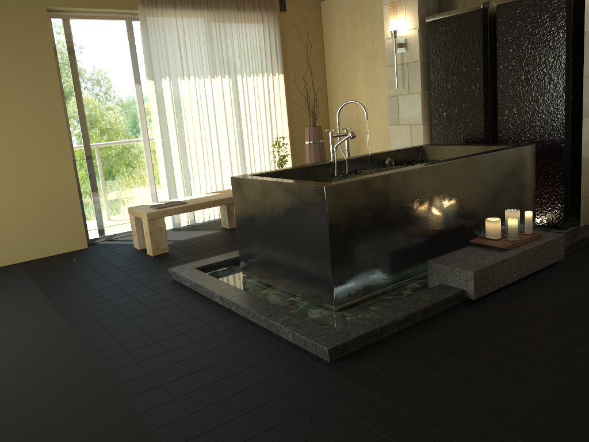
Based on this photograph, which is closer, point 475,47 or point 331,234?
point 331,234

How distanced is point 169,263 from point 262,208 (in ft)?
4.49

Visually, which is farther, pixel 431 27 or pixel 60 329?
pixel 431 27

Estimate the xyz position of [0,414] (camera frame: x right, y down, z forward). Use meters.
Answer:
(-1.27, 0.87, 2.20)

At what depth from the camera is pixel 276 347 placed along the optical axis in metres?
2.59

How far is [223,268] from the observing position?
13.1 feet

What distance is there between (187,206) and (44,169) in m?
1.44

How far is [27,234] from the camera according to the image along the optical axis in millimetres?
4831

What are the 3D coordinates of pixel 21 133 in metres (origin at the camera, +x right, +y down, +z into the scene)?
(-2.52, -0.74, 4.71)

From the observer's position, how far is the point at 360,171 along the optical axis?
4112 millimetres

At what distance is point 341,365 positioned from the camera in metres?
2.35

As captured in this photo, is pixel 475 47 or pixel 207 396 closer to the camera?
pixel 207 396

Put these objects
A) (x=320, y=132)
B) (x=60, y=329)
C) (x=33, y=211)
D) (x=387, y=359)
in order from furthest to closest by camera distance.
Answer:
(x=320, y=132) > (x=33, y=211) > (x=60, y=329) > (x=387, y=359)

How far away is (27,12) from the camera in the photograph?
15.2ft

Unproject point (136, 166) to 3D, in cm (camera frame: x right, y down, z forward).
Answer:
(-172, -51, 554)

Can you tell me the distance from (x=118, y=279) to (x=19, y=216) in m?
1.52

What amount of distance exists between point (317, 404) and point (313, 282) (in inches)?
41.0

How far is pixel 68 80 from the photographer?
5052mm

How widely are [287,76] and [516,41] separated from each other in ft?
9.45

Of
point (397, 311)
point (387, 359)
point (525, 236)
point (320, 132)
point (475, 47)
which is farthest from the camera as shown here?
point (320, 132)

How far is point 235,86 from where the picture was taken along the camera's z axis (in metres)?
5.92

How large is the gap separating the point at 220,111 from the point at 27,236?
7.87ft

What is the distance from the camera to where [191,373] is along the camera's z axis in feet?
7.91
